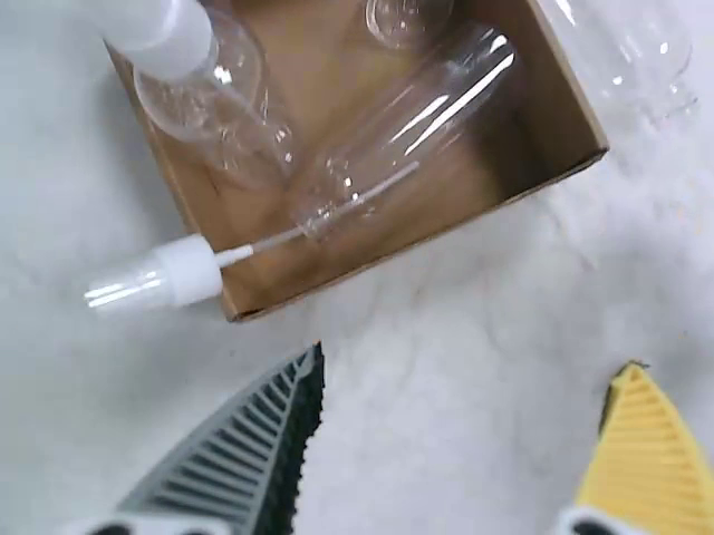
From the camera, how far is the box wall located at (279, 293)?
[A] 49.6 cm
[B] 24.5 cm
[B]
Can you tell how far the spot at (407, 329) is from the camera?
[A] 24.0 cm
[B] 11.5 cm
[C] 5.5 cm
[D] 2.6 cm
[A]
Estimate the real-world distance between the spot at (403, 80) and the box wall located at (279, 293).
[A] 7.1 cm
[B] 12.3 cm
[C] 21.3 cm
[D] 36.9 cm
[B]
